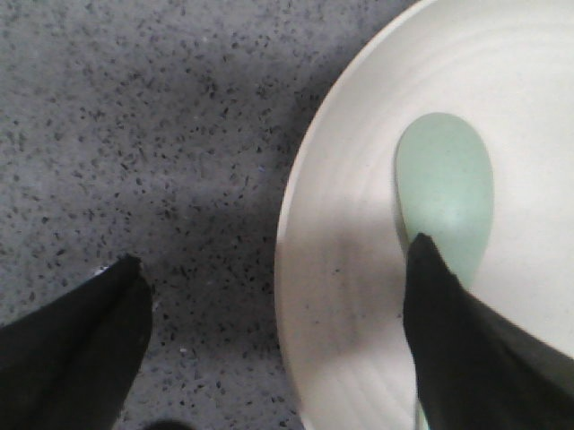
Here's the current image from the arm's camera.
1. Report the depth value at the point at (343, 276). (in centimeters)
Maybe 17.0 cm.
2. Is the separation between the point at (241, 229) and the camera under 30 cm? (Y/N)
Y
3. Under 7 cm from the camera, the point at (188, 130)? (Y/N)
N
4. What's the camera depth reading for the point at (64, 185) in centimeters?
16.4 cm, roughly.
